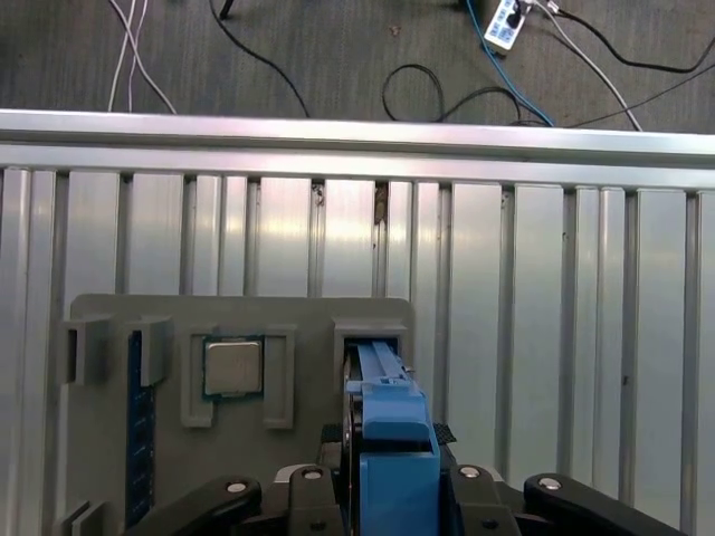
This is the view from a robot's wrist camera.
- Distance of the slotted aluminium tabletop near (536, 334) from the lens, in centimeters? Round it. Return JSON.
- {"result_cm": 28}
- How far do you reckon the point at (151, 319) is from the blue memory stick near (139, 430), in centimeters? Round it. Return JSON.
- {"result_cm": 6}
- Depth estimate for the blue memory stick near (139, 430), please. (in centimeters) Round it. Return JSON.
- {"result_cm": 25}
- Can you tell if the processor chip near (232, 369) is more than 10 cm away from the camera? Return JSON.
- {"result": true}
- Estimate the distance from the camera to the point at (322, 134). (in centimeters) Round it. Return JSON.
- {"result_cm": 28}
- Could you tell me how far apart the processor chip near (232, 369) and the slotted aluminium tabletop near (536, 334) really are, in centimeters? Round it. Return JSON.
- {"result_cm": 19}
